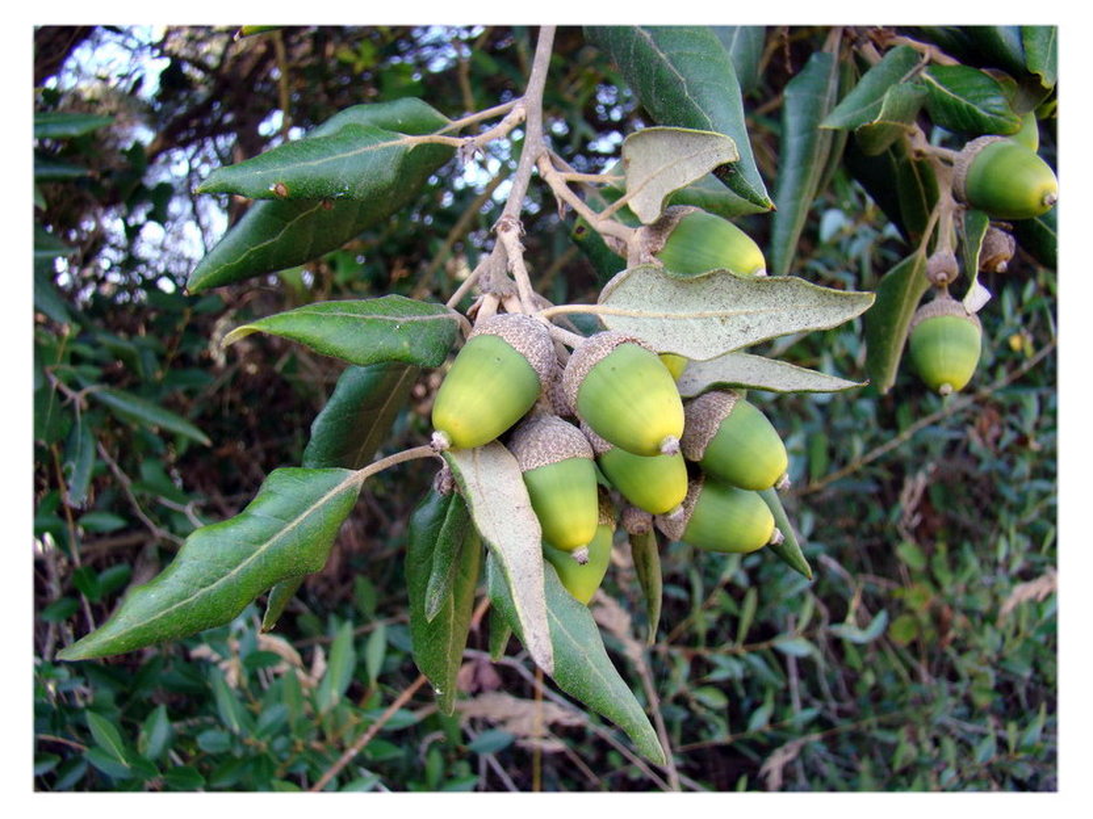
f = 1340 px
Prompt: How far off is the acorn at (493,379) from whoever took this picture?
Response: 0.214 meters

Prompt: How much is the width of the acorn at (493,379)?
Response: 0.014 meters

Prompt: How long would the green oak leaf at (233,562) be if I held it up to a ruler?
Response: 0.059 meters

Prompt: need distance the acorn at (493,379) to the acorn cap at (523,340)
Response: 0.010 meters

